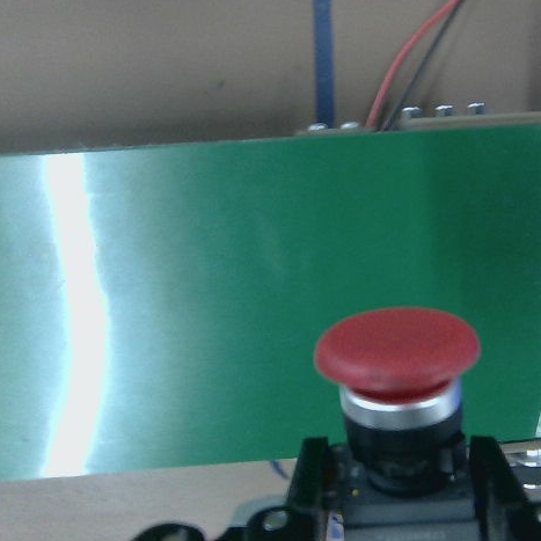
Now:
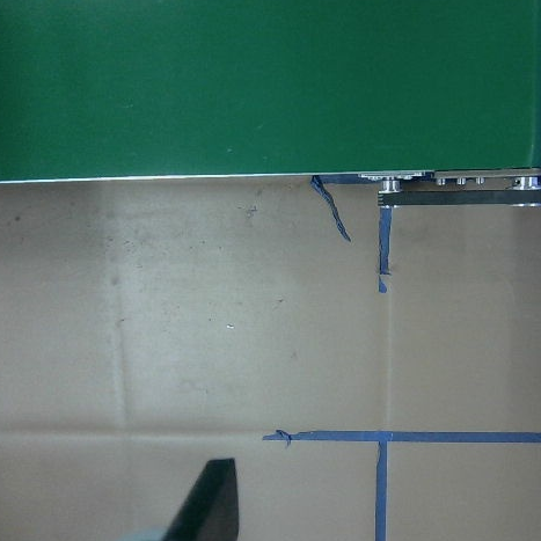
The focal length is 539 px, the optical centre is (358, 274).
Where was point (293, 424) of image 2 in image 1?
out of view
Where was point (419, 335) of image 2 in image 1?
out of view
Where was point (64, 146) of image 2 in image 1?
out of view
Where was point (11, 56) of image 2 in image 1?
out of view
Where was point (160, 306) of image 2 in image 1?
out of view
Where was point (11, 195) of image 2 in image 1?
out of view
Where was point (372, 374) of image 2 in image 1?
out of view
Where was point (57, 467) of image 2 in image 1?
out of view
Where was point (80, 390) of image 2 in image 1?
out of view
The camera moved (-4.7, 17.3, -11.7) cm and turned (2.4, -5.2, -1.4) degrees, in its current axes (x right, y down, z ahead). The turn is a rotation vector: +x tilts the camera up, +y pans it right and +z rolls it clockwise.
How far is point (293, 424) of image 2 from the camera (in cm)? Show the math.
In image 1: out of view, so can't triangulate
Depth: about 50.5 cm
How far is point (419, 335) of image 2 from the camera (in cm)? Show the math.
In image 1: out of view, so can't triangulate
Depth: about 48.7 cm
